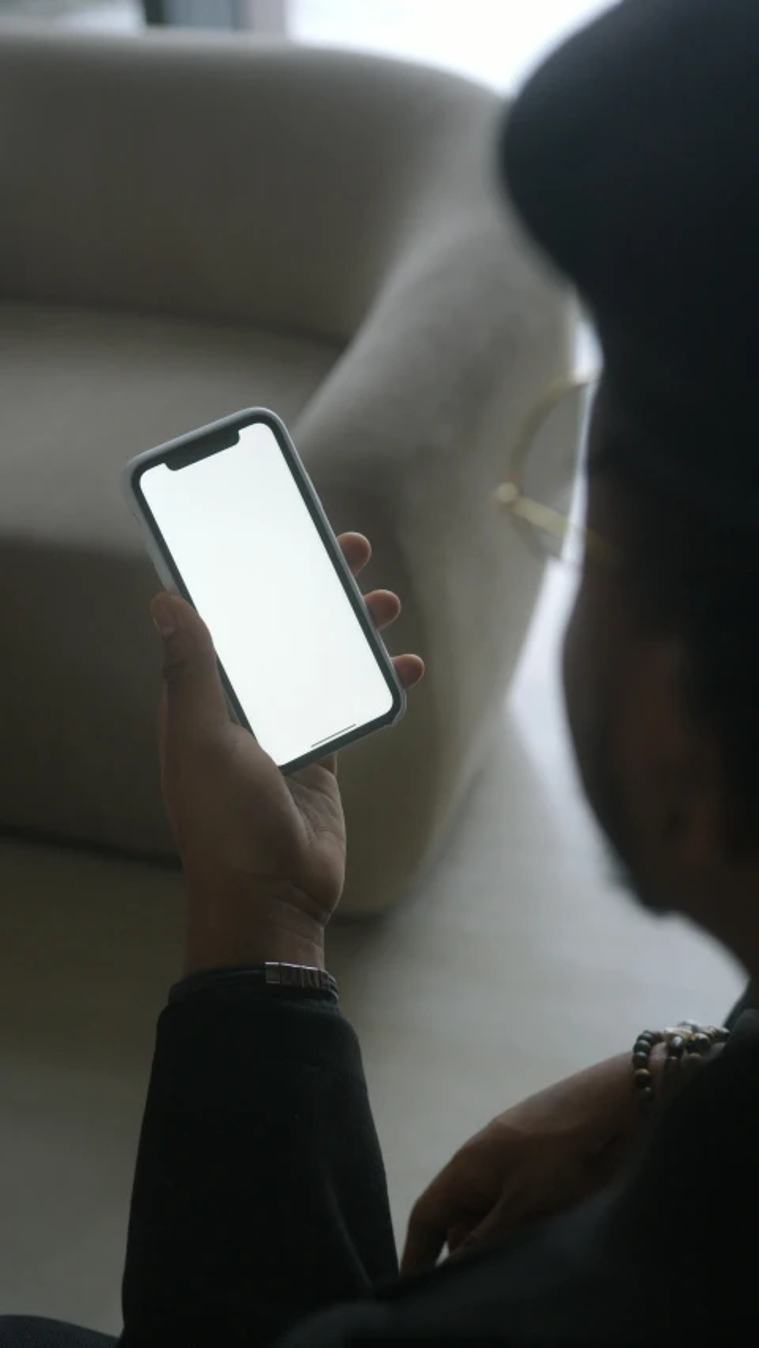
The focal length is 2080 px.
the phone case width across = 66 mm
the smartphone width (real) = 64 mm
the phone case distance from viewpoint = 868 mm
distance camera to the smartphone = 871 mm
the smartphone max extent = 145 mm
